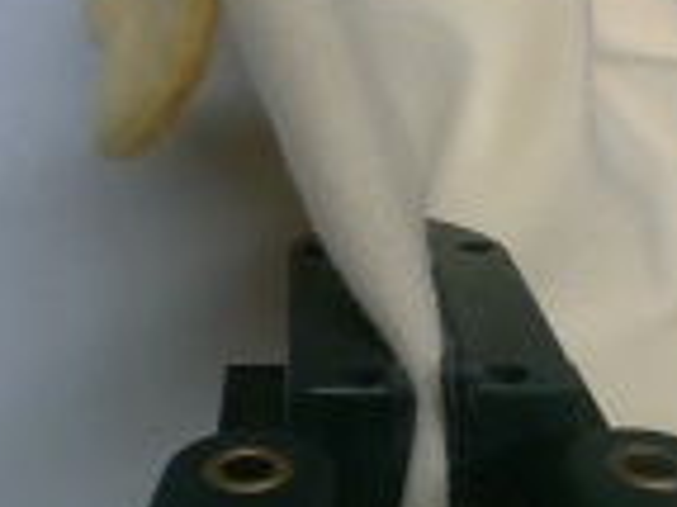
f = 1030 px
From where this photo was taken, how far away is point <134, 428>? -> 14.6 cm
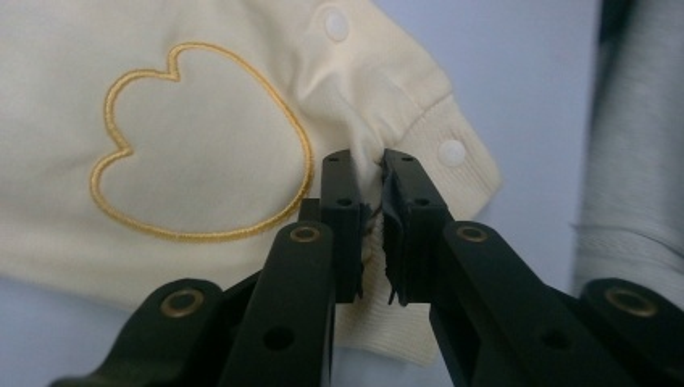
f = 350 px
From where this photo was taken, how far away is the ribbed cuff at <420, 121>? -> 11.6 cm
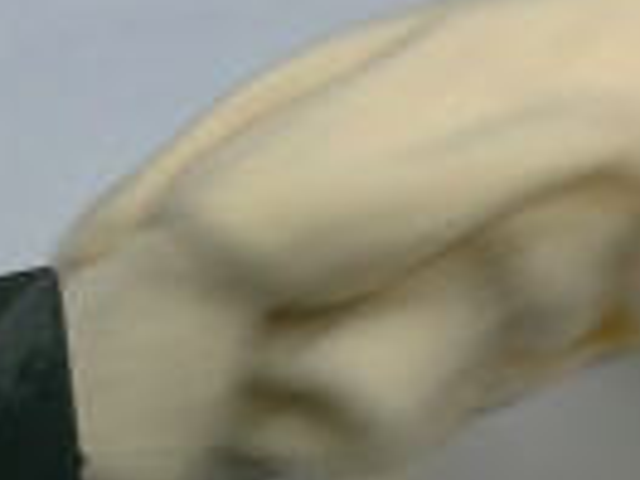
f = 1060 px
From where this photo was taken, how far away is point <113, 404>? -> 12.4 cm
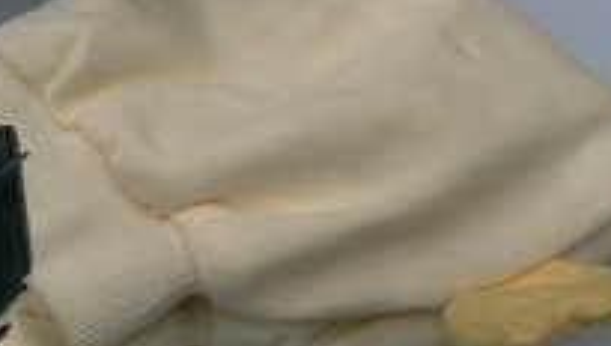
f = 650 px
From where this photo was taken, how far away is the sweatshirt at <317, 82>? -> 16.4 cm
